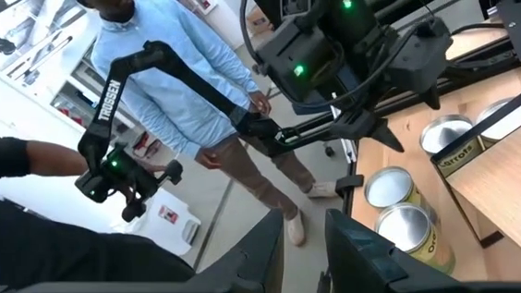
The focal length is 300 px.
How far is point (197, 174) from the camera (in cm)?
341.5
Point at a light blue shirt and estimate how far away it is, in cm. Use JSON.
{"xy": [177, 115], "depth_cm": 107.8}
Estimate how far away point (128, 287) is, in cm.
3.5
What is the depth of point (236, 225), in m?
2.261
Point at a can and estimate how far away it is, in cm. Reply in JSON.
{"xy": [405, 226], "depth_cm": 35.5}
